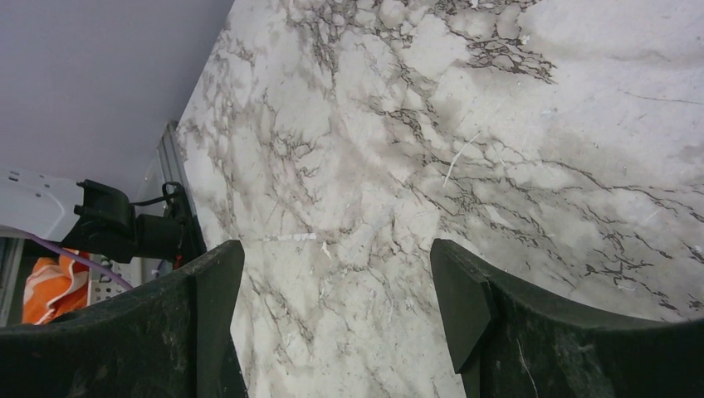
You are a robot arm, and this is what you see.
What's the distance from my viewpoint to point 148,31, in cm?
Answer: The depth is 59.6 centimetres.
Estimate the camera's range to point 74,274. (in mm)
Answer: 615 millimetres from the camera.
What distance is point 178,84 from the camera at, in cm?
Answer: About 67.3 centimetres.
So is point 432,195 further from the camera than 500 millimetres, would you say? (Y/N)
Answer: N.
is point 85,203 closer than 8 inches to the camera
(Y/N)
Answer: N.
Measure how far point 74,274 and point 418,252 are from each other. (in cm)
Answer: About 65.0 centimetres, straight-line.
